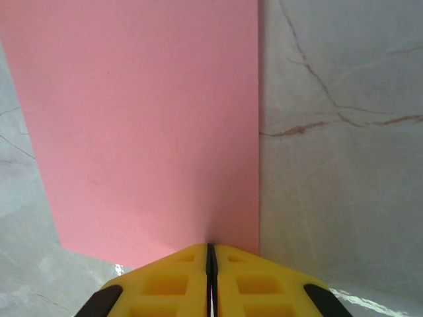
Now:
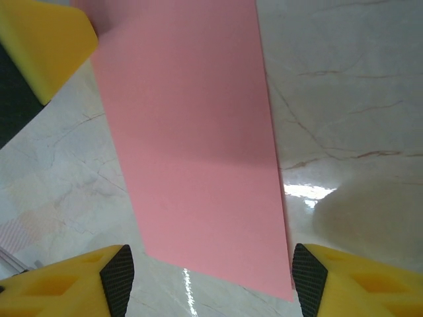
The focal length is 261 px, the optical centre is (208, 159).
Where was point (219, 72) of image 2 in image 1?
out of view
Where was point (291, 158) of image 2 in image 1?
[285, 120]
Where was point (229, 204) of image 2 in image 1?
[182, 182]
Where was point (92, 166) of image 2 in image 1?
out of view
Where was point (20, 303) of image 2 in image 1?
on the gripper
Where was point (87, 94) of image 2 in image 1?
out of view
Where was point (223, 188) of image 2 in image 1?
[176, 159]
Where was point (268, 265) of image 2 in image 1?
hidden
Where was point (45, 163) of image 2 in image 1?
out of view
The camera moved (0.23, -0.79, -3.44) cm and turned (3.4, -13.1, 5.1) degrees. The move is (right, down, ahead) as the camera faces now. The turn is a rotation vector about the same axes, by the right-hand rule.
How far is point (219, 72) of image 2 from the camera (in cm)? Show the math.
Same point in image 1: out of view, so can't triangulate
Depth ≈ 9.6 cm
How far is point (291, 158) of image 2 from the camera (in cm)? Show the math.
Same point in image 1: (285, 120)
Lens distortion: small
Without the rotation = (285, 120) rotated by (-3.4, 13.1, -5.1) degrees = (351, 123)
Disparity in x = 351 - 291 = 60 px
Pixels from centre = 351 - 208 = 143 px
Depth = (focal length * move right - pixels from centre * move ahead) / disparity = (261 * 0.23 - 143 * (-3.44)) / 60 = (60.03 - (-491.92)) / 60 = 551.95 / 60 = 9.2 cm
